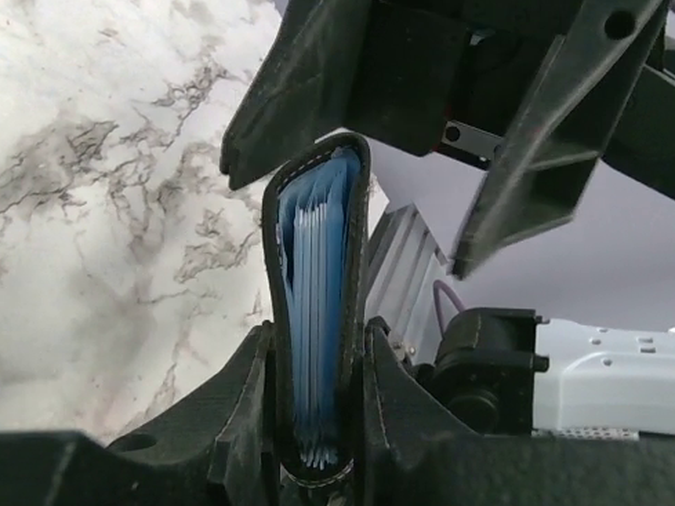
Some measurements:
I'm trying to tell which is farther from the camera, the black card holder at column 279, row 277 or pixel column 142, row 90. Answer in a sentence. Answer: That's pixel column 142, row 90.
Need depth of pixel column 460, row 355 from the camera. I need it in centimeters. Tell me briefly. Answer: Around 34.8 centimetres.
Along the viewing direction, how far away is pixel column 155, row 106, in centimeters? Tell me briefly. Answer: Around 36.0 centimetres.
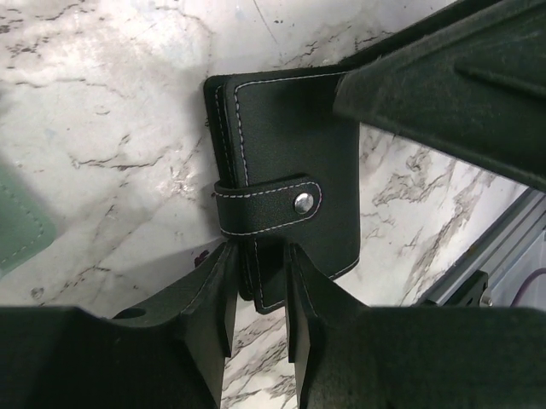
Need depth of the silver snap at column 303, row 203 from the camera. I need it in centimeters. Tell me briefly. Answer: Around 14.1 centimetres.
Along the viewing direction, how far away is pixel column 340, row 292, in centimeters? Tell me briefly. Answer: Around 9.1 centimetres.
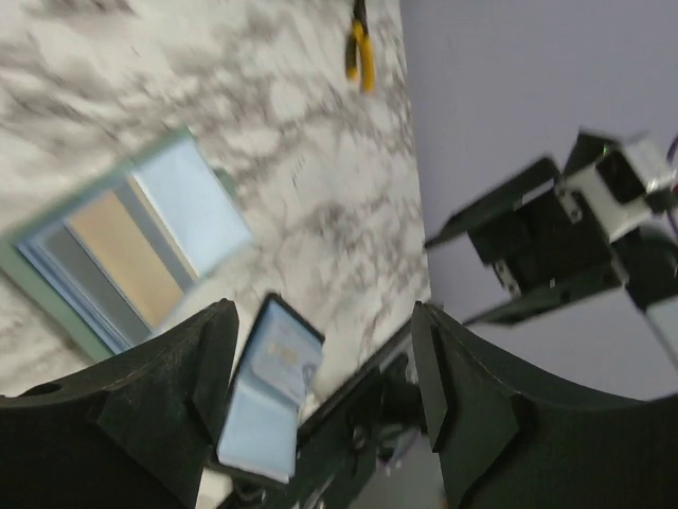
Need depth of the card holder at column 270, row 382 from the camera. I need it in centimeters. Tell me briefly. Answer: Around 37.7 centimetres.
Along the viewing direction, how far away is pixel column 148, row 292, in centimeters? Tell me briefly. Answer: Around 27.0 centimetres.
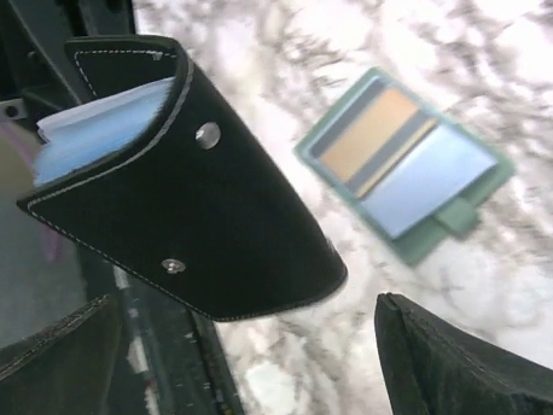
Need depth of the flat teal sleeve at column 405, row 161 from the camera. I need it in centimeters. Tell me briefly. Answer: Around 37.9 centimetres.
Along the viewing direction, how far away is pixel column 25, row 57, in centimeters? Tell me briefly. Answer: Around 21.1 centimetres.
